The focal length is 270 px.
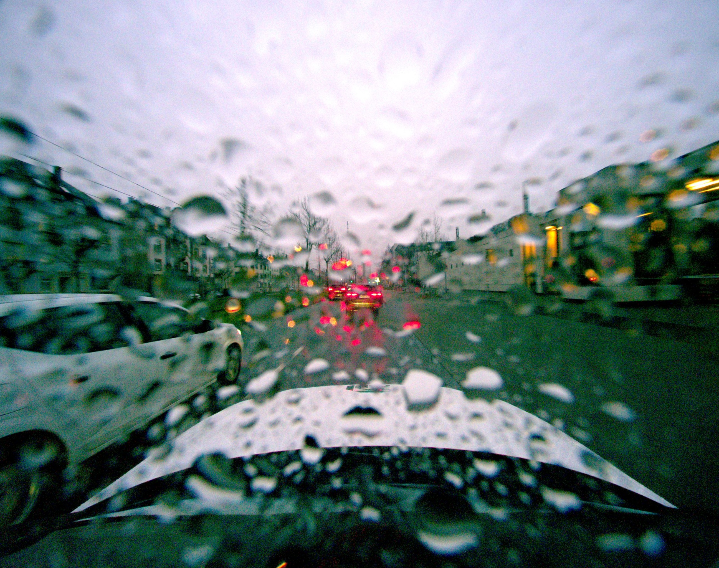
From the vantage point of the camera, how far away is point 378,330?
12341mm

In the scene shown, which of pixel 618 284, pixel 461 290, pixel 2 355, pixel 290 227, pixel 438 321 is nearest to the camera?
pixel 2 355

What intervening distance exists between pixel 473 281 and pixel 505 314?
2264 cm

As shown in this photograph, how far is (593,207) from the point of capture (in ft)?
37.8

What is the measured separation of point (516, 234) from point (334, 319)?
59.7 feet

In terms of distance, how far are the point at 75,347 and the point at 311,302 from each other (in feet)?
65.6

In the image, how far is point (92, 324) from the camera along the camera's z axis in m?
2.22

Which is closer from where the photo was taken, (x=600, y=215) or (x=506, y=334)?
(x=506, y=334)

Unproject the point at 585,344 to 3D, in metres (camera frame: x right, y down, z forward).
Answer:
(4.50, 1.25, 5.49)

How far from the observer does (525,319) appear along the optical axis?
896cm

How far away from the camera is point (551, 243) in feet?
69.9

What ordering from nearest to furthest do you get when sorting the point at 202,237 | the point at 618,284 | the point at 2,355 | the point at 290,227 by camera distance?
1. the point at 2,355
2. the point at 618,284
3. the point at 290,227
4. the point at 202,237

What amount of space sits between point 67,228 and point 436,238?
2527 centimetres

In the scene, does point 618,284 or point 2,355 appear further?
point 618,284

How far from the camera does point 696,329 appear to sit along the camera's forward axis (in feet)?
20.0

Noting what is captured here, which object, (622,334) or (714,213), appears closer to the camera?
(622,334)

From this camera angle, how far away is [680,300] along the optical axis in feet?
34.5

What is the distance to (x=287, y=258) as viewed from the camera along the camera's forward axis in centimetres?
5369

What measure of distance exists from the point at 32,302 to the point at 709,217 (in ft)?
59.1

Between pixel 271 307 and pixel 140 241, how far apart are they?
148 ft

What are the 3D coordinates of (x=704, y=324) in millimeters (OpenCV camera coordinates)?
(8138, 1002, 6437)

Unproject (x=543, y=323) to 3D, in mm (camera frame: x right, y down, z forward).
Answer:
(5308, 1202, 7969)

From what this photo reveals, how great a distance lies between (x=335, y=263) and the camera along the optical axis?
2090 inches
